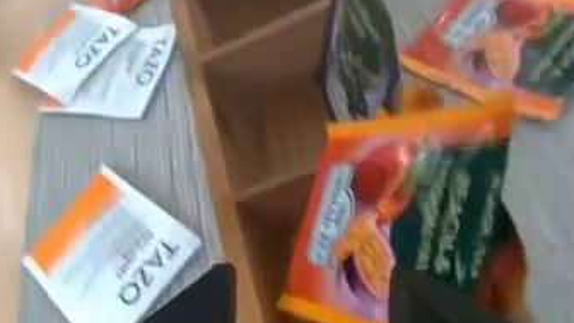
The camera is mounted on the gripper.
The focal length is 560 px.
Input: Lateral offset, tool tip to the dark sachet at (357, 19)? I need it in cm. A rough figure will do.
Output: That's 2 cm right.
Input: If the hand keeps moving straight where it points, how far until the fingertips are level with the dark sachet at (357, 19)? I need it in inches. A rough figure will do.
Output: 4 in from the fingertips.
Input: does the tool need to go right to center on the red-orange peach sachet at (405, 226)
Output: yep
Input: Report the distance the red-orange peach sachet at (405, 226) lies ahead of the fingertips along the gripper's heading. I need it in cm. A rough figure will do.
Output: Around 4 cm forward.
